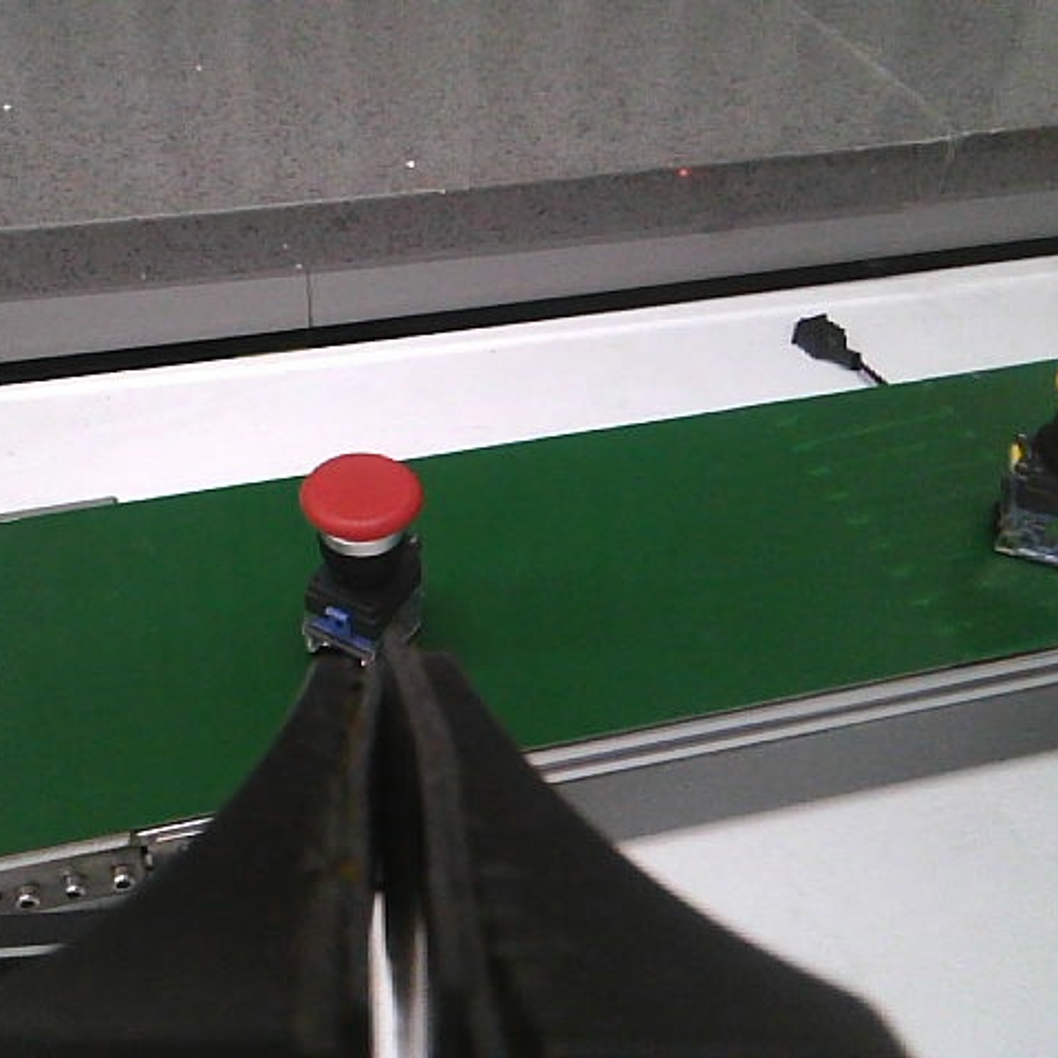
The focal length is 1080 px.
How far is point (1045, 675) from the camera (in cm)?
38.6
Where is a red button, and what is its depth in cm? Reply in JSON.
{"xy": [362, 497], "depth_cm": 33.8}
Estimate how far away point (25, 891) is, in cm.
32.8
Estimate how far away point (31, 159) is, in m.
0.609
